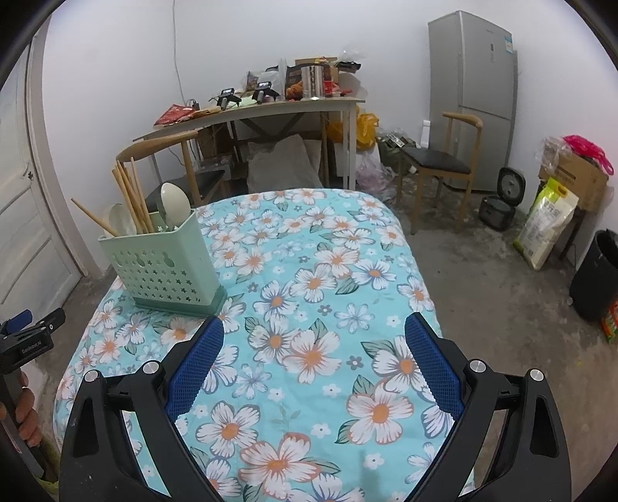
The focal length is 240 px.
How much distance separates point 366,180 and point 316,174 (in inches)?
14.42

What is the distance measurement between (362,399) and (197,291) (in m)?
0.242

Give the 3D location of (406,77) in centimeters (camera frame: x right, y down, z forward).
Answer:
(86.1, -167.1, 166.6)

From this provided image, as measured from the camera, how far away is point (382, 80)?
1718 mm

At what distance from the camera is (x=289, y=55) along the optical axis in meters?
1.602

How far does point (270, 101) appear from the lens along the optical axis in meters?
1.272

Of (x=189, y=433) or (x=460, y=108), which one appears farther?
(x=460, y=108)

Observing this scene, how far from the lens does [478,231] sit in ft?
4.228

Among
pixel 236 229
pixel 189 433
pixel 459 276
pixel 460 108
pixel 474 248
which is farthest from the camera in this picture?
pixel 460 108

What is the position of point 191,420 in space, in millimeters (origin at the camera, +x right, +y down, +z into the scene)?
(-138, 184, 188)

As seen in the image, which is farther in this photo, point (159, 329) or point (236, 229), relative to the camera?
point (236, 229)

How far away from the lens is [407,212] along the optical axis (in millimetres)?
1482

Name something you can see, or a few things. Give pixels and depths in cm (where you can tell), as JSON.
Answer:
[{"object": "holder", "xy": [162, 267], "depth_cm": 26.4}, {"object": "rice cooker", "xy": [502, 201], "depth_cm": 130.9}, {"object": "sack", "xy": [547, 224]}, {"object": "cloth", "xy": [328, 294], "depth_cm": 32.4}, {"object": "fridge", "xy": [473, 97], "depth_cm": 122.6}, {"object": "black bin", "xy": [595, 274]}]

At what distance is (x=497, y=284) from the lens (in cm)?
93.5

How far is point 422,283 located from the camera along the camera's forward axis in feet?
1.137

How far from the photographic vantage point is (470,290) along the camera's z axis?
3.053 ft

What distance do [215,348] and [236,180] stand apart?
1.481 m

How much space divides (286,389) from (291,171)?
1.482 meters
